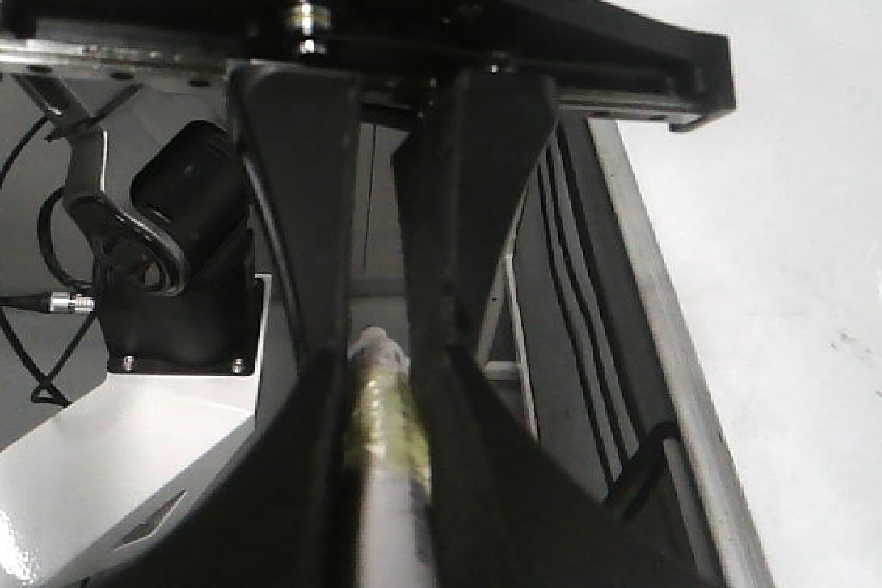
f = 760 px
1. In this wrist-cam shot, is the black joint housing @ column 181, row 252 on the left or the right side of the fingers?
Looks like left.
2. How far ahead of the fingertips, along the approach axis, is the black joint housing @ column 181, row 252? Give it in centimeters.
Looks like 26.3 centimeters.
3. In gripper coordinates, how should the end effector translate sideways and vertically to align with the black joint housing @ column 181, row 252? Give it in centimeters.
Move 10.9 centimeters left and 9.4 centimeters down.
